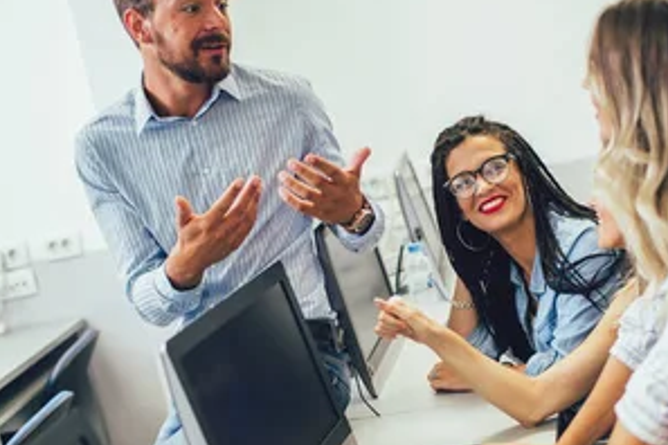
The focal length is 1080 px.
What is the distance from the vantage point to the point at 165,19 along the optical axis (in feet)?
7.80

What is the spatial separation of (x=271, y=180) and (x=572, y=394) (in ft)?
3.02

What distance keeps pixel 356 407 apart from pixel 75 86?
2.10m

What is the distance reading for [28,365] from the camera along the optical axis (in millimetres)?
3639

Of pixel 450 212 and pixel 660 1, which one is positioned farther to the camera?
pixel 450 212

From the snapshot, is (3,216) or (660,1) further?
(3,216)

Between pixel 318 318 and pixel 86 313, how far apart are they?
2.07m

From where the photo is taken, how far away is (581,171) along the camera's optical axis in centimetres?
370

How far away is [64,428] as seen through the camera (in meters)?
1.17

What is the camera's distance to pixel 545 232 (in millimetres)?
2180

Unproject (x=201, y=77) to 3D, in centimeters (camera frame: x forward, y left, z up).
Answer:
(241, 29, 31)

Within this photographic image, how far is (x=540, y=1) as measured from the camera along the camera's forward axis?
3658 mm

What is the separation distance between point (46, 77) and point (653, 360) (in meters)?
3.00

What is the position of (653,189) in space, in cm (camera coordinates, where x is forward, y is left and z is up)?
(153, -46, 5)

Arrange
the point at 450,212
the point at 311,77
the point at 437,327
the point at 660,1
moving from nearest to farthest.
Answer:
the point at 660,1, the point at 437,327, the point at 450,212, the point at 311,77

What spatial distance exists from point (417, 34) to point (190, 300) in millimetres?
1773

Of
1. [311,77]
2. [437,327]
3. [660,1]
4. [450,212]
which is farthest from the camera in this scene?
[311,77]

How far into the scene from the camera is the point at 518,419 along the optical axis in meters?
1.91

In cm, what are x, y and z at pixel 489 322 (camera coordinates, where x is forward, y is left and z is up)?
(236, -34, -22)

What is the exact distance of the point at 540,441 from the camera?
184cm

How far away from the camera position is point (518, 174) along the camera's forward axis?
220cm

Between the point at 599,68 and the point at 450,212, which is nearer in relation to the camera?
the point at 599,68

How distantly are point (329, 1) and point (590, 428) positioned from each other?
2.39 metres
